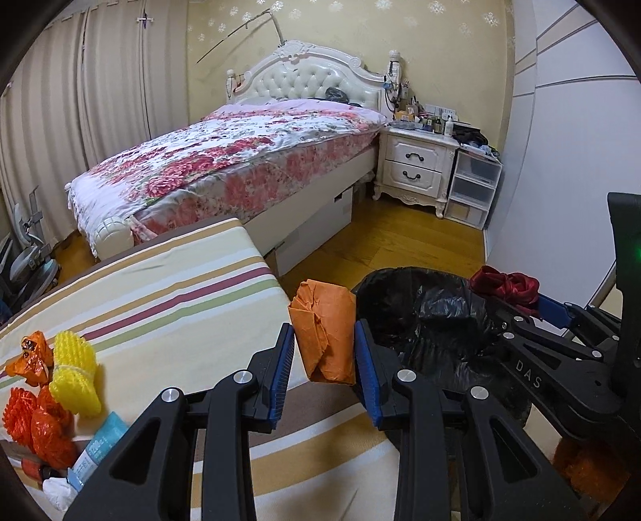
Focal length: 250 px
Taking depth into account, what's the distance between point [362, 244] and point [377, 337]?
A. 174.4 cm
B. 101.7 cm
B
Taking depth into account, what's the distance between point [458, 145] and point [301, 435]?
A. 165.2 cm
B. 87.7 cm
A
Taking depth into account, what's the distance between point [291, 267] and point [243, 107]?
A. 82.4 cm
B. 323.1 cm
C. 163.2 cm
C
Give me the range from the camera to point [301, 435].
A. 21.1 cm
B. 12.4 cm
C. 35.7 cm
B
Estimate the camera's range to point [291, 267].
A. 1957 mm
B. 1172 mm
B
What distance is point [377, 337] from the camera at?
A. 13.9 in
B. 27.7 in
A
